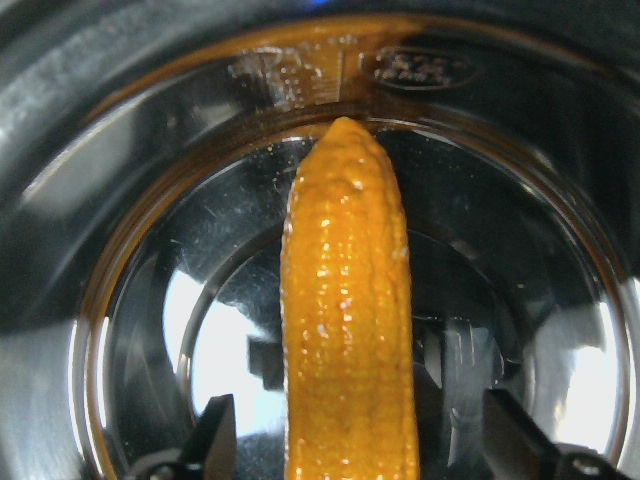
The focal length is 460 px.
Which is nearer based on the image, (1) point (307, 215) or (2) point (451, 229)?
(1) point (307, 215)

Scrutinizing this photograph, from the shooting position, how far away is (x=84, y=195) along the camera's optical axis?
5.14 inches

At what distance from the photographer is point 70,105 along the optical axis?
0.342 ft

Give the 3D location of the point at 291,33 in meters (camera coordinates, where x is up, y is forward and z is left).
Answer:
(0.048, 0.108, 0.008)

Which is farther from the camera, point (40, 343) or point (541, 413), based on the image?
point (541, 413)

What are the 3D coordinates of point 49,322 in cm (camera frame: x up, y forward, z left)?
(-2.7, 14.6, 8.8)

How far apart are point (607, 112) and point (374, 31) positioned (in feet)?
0.19

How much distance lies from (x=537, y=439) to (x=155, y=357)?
13.5 cm

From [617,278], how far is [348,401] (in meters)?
0.10

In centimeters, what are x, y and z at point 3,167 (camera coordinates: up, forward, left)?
(1.6, 10.4, 7.3)

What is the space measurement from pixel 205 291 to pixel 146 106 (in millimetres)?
83

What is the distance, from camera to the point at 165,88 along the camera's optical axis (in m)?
0.11

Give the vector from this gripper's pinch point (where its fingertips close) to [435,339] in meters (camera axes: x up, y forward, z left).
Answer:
(0.020, 0.023, -0.032)

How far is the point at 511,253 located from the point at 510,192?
0.080 feet

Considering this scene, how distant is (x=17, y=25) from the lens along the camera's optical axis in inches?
3.44

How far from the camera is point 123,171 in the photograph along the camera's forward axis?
5.32 inches

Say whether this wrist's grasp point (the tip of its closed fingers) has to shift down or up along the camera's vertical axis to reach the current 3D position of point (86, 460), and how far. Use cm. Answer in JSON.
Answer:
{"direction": "down", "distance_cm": 1.9}

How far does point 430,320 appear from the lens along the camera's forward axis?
7.16 inches

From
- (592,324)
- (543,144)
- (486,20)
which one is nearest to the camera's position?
(486,20)

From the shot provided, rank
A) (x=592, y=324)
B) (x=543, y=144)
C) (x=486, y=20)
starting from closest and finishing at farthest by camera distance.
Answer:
(x=486, y=20) → (x=543, y=144) → (x=592, y=324)

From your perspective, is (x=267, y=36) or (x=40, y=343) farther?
(x=40, y=343)

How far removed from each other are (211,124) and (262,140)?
0.091 feet

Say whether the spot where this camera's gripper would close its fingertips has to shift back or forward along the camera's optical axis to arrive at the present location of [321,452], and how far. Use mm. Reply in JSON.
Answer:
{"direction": "back", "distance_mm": 19}

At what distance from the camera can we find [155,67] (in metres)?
0.11

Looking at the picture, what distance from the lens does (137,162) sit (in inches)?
5.36

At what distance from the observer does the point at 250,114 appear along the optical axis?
0.483 ft

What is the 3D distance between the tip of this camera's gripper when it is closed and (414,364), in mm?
34
